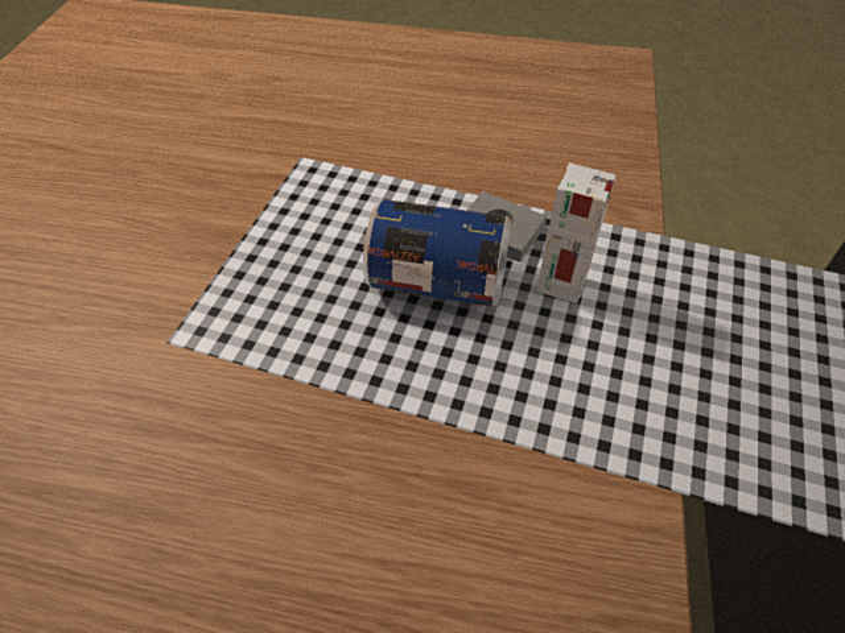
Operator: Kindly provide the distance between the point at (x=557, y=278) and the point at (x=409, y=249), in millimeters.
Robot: Approx. 127 millimeters
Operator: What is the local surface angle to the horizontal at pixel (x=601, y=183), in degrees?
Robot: Approx. 0°
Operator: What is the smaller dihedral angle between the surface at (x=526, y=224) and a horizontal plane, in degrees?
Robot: Approx. 0°
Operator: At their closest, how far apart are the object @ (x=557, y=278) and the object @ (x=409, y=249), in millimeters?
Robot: Approx. 29 millimeters
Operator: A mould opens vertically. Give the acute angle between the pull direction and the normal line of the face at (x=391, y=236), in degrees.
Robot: Approx. 33°
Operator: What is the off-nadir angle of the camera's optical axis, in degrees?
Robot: Approx. 39°
